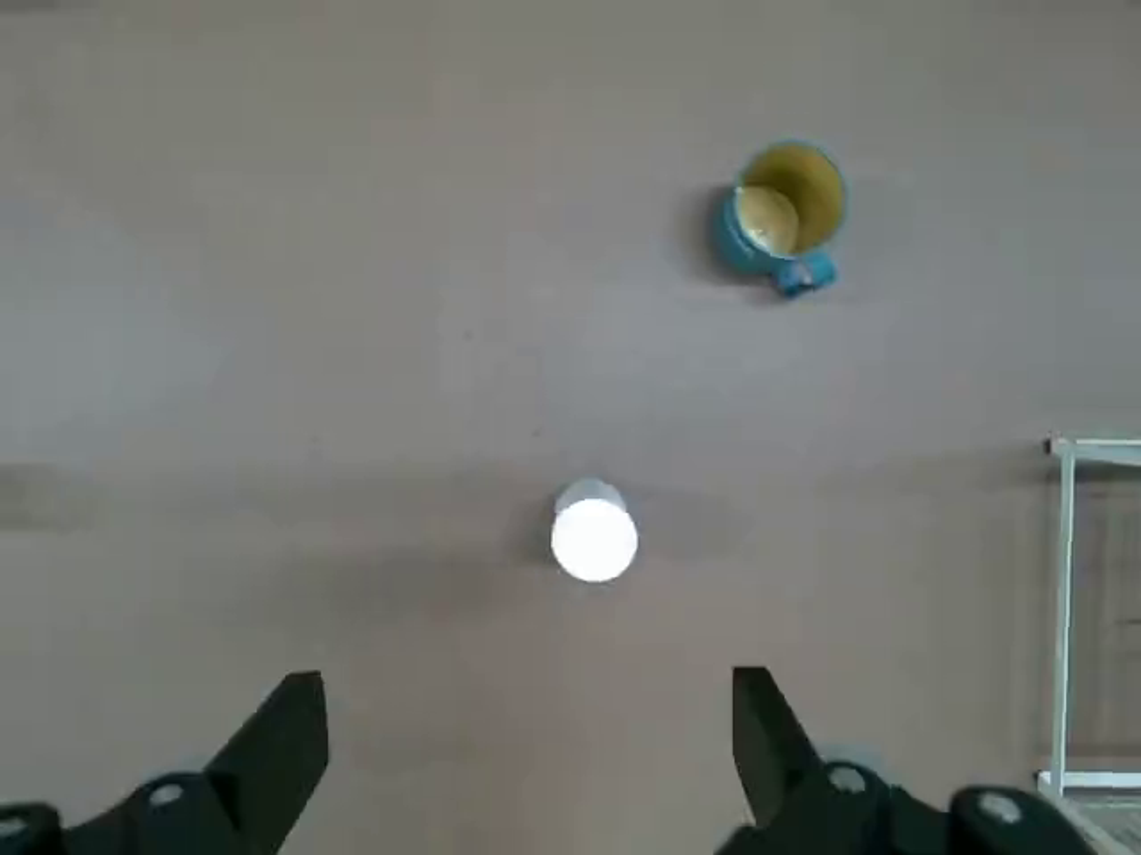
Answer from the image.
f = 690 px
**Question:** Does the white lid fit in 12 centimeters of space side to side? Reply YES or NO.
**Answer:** YES

